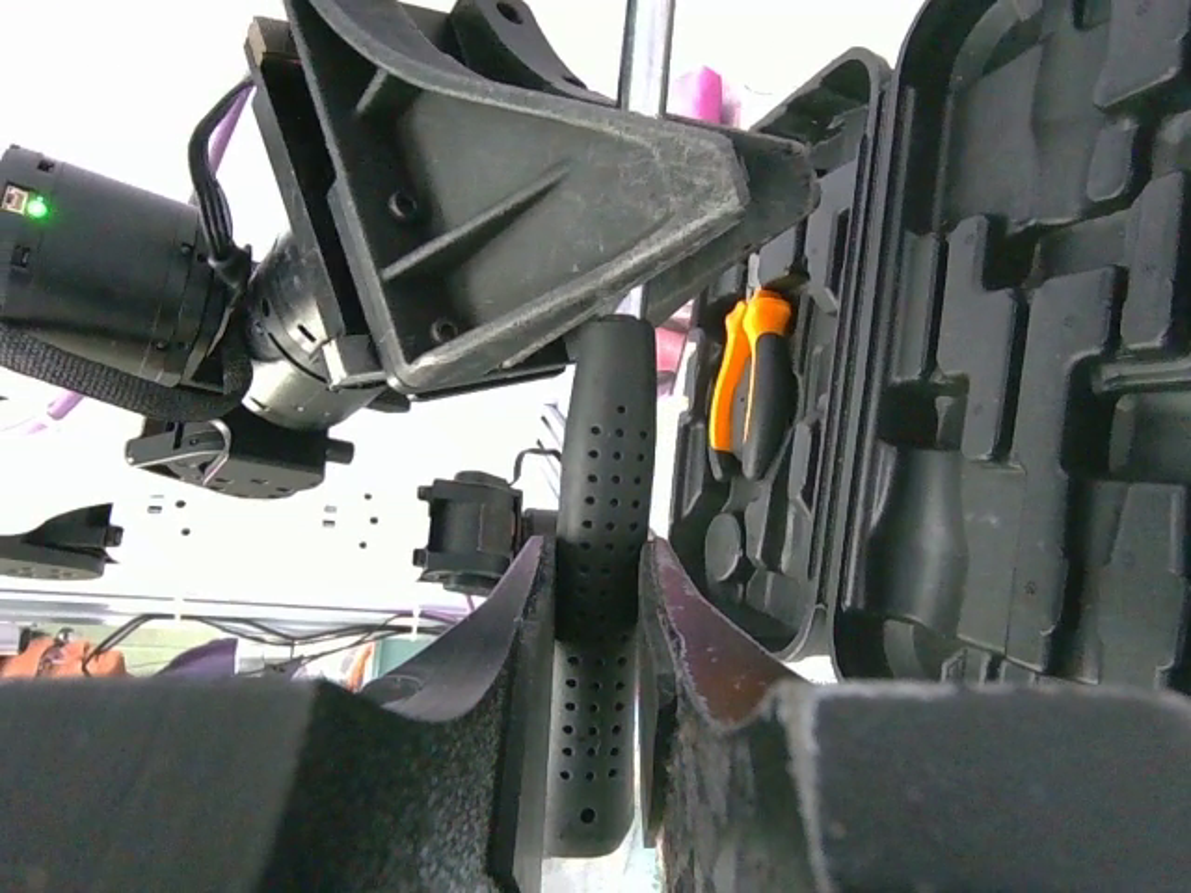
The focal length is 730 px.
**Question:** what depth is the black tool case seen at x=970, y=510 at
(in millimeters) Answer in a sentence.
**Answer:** The black tool case seen at x=970, y=510 lies at roughly 230 millimeters from the camera.

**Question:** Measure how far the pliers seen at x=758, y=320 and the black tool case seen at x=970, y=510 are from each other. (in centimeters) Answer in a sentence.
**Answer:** The pliers seen at x=758, y=320 and the black tool case seen at x=970, y=510 sit about 15.4 centimeters from each other.

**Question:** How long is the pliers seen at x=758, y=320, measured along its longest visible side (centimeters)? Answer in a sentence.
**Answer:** At full length, the pliers seen at x=758, y=320 measures close to 8.8 centimeters.

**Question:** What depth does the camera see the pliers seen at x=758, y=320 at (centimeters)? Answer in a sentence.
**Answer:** Looking through the camera, the pliers seen at x=758, y=320 is about 35.3 centimeters away.

